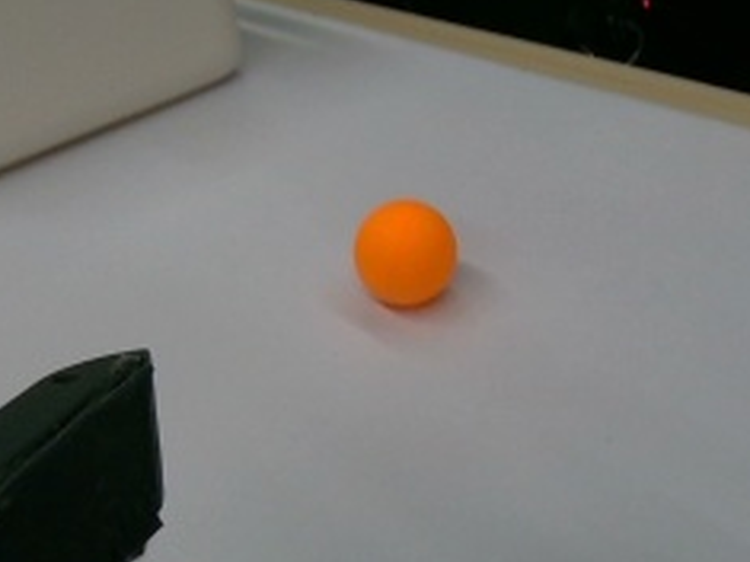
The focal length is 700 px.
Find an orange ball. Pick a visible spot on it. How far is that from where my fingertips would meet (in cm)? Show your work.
Where the fingertips would meet: at (481, 362), depth ≈ 11.2 cm
Orange ball: at (406, 237), depth ≈ 25.1 cm
Forward = object depth - fingertip depth = 25.1 - 11.2 = 13.9 cm
Right of the fingertips ≈ -1.6 cm
Down from the fingertips ≈ -3.7 cm
Straight-line distance = √(forward² + right² + down²) = √(13.9² + (-1.6)² + (-3.7)²) = 14.5 cm
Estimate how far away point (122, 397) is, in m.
0.078
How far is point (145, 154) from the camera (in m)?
0.382
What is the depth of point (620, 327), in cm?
26.1
